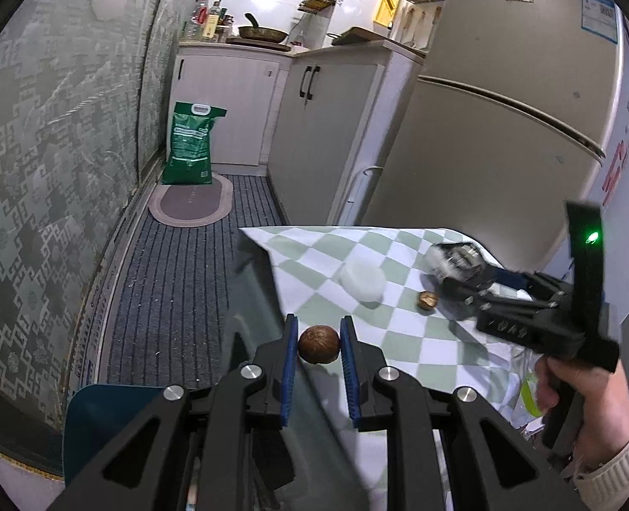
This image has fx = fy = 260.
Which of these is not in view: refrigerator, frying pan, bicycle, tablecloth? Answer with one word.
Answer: Bicycle
Give the depth of the round brown nut shell at (319, 344) relative to the camera.
Answer: I'd estimate 106 mm.
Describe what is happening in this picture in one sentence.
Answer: In a small kitchen, a black gripper holds a round brown nut near a table while a person's hand holds another black gripper device on the right.
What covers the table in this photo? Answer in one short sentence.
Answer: The table is covered with a green and white checkered cloth.
Let me know the depth of the oval mat at (192, 203).
Answer: I'd say 1042 mm.
Measured from the camera, is the point at (382, 459) farther than the green bag at (190, 148)? Answer yes or no.
Answer: No.
